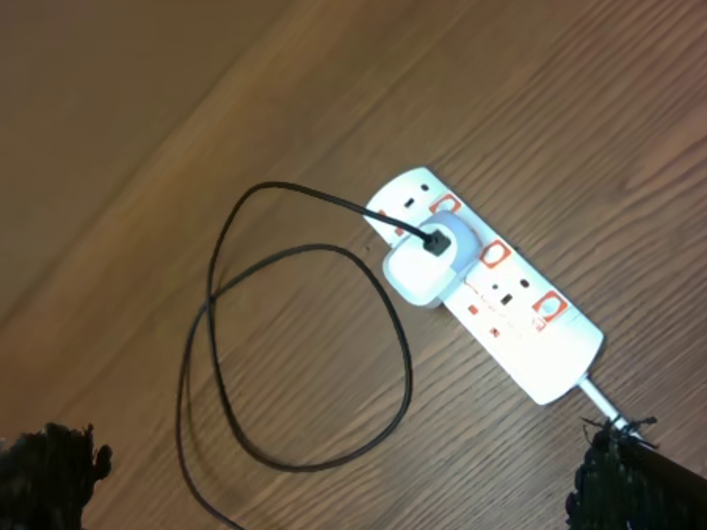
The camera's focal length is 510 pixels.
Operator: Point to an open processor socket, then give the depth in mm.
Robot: not in frame
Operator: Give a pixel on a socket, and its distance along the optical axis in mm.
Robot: 502,294, 368 millimeters
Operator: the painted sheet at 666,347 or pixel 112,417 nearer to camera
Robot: not found
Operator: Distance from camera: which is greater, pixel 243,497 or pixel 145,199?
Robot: pixel 145,199
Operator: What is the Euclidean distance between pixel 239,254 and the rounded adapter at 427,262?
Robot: 216 millimeters
